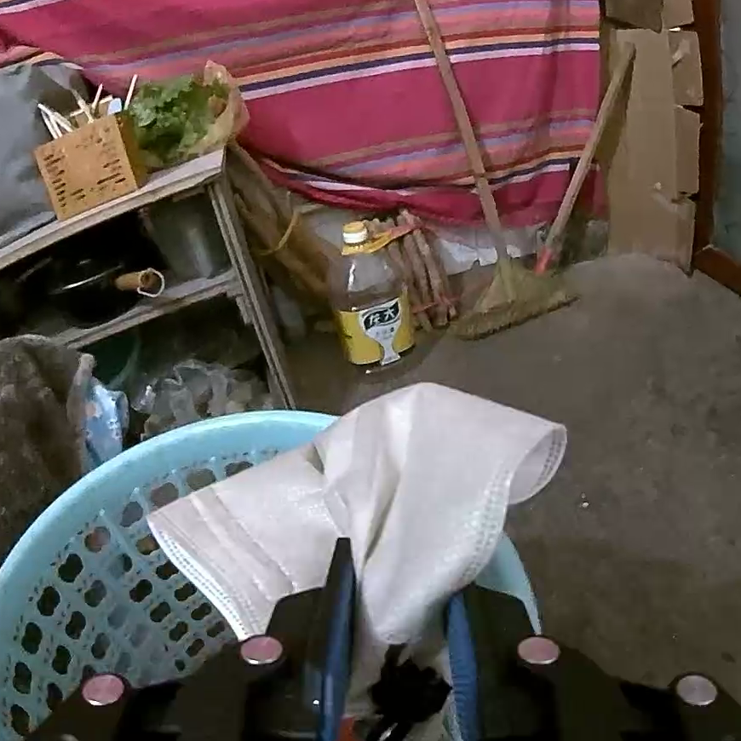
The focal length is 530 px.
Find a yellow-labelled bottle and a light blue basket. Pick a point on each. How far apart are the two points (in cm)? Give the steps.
Yellow-labelled bottle: at (368, 295), depth ~ 104.5 cm
Light blue basket: at (84, 599), depth ~ 23.7 cm
Difference across the image ~ 36.1 cm
Depth difference = 104.5 - 23.7 = 80.8 cm
Distance = sqrt(difference across the image**2 + depth difference**2) = sqrt(36.1**2 + 80.8**2) = 88.5 cm
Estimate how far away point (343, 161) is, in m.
1.094
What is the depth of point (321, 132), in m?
1.041
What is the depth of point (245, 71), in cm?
89.8
